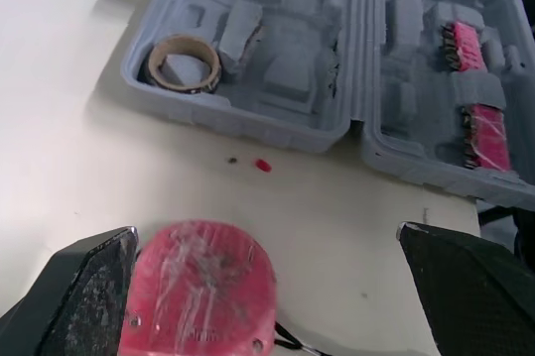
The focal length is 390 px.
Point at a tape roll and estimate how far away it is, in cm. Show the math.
Position in the image: (187, 45)
Edge pixels: (147, 57), (221, 70)
Size in pixels = √((221 − 147)² + (70 − 57)²) = 75 px
Actual size ≈ 3.8 cm
Distance = focal length × actual size / size in pixels = 390 × 3.8 / 75 = 19.8 cm
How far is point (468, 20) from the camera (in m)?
0.262
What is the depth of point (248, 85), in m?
0.210
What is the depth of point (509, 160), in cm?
21.4
